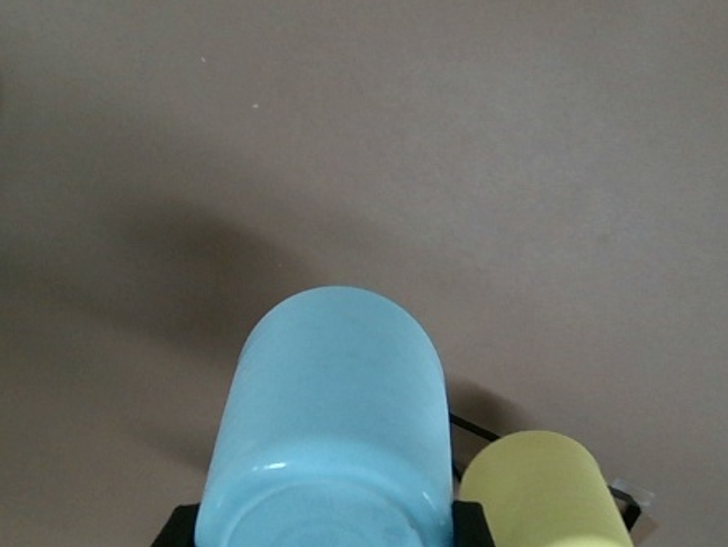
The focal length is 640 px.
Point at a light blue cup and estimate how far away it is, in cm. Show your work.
Pixel: (323, 539)
Edge pixels: (208, 475), (449, 475)
Span in the image = 449 − 208 = 241 px
Real span ≈ 5.3 cm
Depth = focal length × real span / span in the image = 640 × 5.3 / 241 = 14.1 cm
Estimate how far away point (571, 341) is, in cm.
40.7
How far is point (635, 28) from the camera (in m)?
0.370
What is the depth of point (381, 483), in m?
0.127
